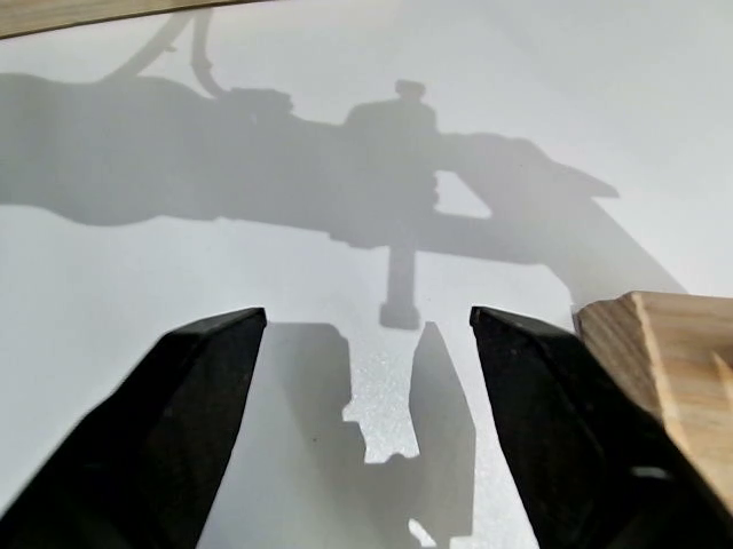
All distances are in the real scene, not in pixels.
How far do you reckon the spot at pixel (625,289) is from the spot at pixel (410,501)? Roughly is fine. Approximately 11 centimeters.
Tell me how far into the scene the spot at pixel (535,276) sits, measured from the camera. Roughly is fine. Approximately 13 centimeters.
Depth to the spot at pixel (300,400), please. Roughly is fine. Approximately 11 centimeters.
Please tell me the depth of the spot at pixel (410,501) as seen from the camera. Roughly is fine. Approximately 10 centimeters.
